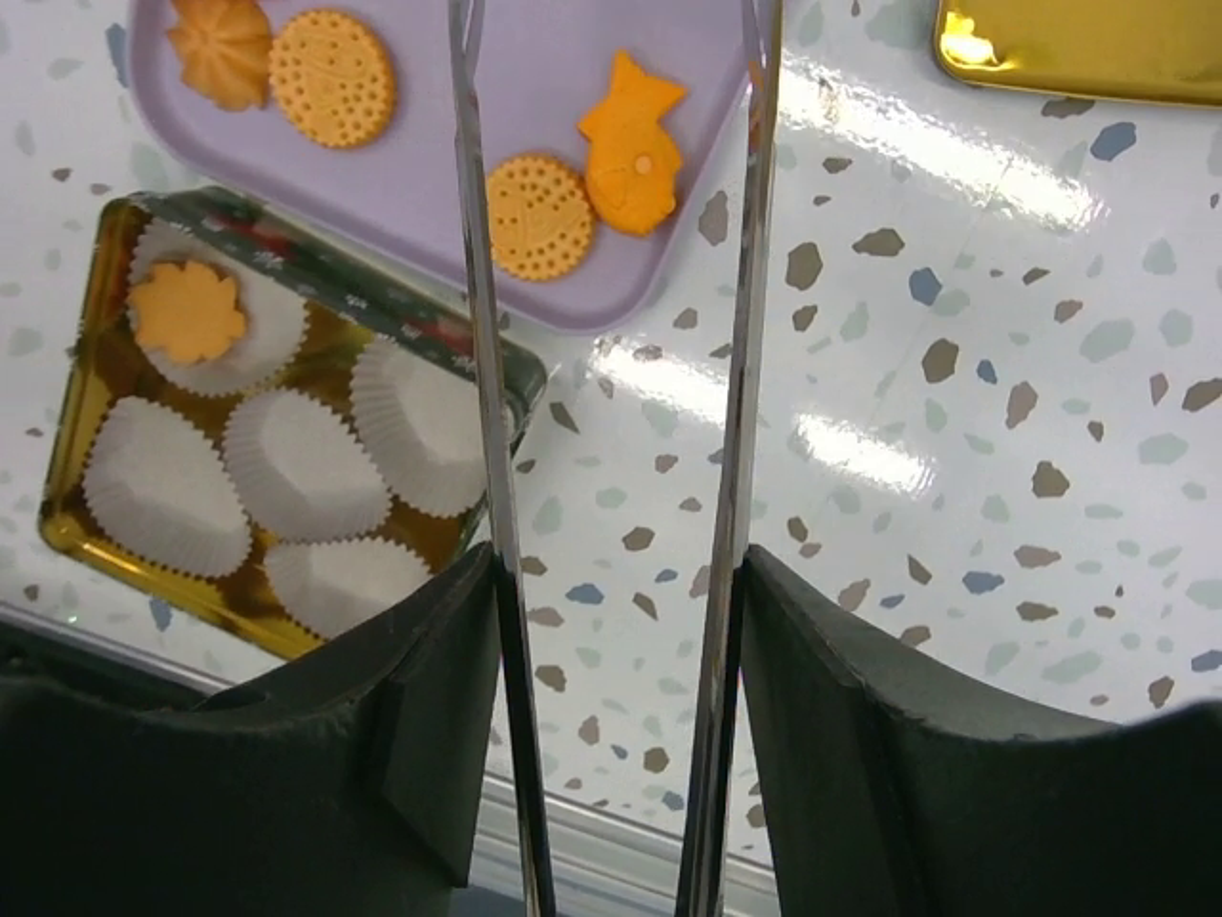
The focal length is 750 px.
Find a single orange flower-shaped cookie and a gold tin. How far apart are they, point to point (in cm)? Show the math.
Single orange flower-shaped cookie: pixel (186, 308), depth ≈ 31.0 cm
Gold tin: pixel (105, 247), depth ≈ 27.9 cm
Offset in the image plane ≈ 2.0 cm
Depth offset = 31.0 - 27.9 = 3.1 cm
Distance = √(offset in the image plane² + depth offset²) = √(2.0² + 3.1²) = 3.7 cm
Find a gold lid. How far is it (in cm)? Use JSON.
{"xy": [1079, 41], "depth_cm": 26.2}
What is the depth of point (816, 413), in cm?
32.9
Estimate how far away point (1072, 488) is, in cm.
33.2
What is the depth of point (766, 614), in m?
0.115
